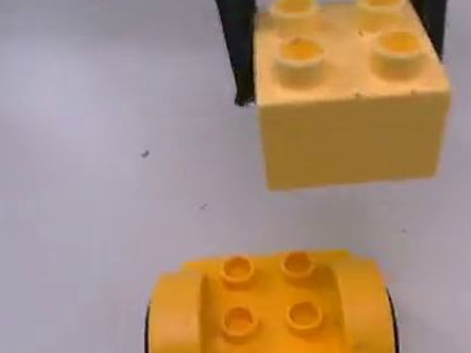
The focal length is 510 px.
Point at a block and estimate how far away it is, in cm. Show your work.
Position in the image: (350, 125)
Edge pixels: (256, 94), (448, 78)
Size in pixels = √((448 − 256)² + (94 − 78)²) = 193 px
True size ≈ 3.2 cm
Depth = focal length × true size ÷ size in pixels = 510 × 3.2 ÷ 193 = 8.5 cm
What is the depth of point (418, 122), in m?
0.09
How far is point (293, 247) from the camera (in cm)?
17.2
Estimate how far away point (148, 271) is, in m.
0.16
